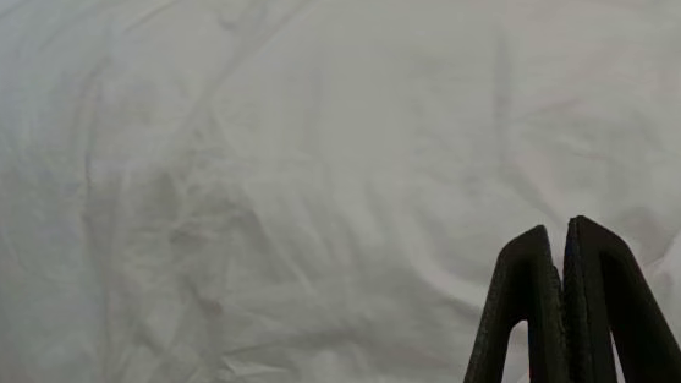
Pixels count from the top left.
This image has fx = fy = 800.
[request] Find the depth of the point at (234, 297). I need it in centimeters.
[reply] Approximately 51.8 cm.
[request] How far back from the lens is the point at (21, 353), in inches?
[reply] Approximately 24.3 in.
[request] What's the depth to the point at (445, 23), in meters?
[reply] Approximately 0.555 m.
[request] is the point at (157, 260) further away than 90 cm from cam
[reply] No.
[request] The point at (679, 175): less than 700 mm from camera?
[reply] Yes.
